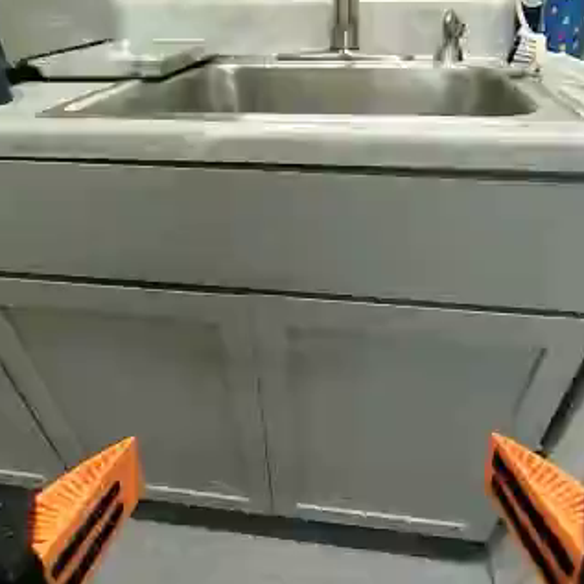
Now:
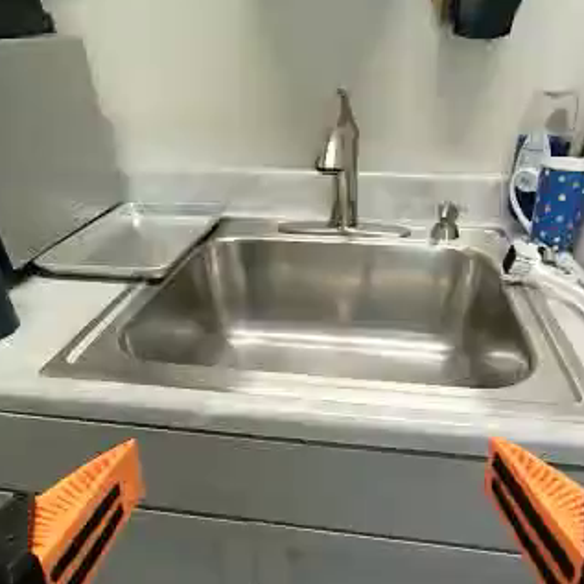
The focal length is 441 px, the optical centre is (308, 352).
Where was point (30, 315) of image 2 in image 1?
[26, 98]
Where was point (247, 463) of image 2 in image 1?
[248, 206]
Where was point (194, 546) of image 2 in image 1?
[196, 333]
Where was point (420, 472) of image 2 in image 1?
[421, 200]
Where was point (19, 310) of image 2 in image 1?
[15, 93]
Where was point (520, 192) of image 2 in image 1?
[527, 8]
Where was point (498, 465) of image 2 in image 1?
on the gripper
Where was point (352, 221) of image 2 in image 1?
[353, 45]
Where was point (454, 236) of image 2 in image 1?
[458, 58]
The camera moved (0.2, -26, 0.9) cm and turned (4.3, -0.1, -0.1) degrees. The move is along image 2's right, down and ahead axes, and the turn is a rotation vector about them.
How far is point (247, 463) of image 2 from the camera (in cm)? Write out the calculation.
In image 1: (248, 206)
Lens distortion: small
With the camera's turn undone = (248, 206) rotated by (-4.3, 0.1, 0.1) degrees = (250, 242)
Shift in y = 242 - 463 = -221 px
Pixels from centre = 242 - 352 = -110 px
Depth = (focal length · move down - pixels from centre · move ahead) / shift = (441 · (-26) - (-110) · 0.9) / (-221) = (-11466 - (-99)) / (-221) = -11367 / (-221) = 51.4 cm
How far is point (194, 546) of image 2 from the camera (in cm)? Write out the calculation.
In image 1: (196, 333)
Lens distortion: small
With the camera's turn undone = (196, 333) rotated by (-4.3, 0.1, 0.1) degrees = (197, 366)
Shift in y = 366 - 546 = -180 px
Pixels from centre = 366 - 352 = 14 px
Depth = (focal length · move down - pixels from centre · move ahead) / shift = (441 · (-26) - 14 · 0.9) / (-180) = (-11466 - 12.6) / (-180) = -11478.6 / (-180) = 63.8 cm
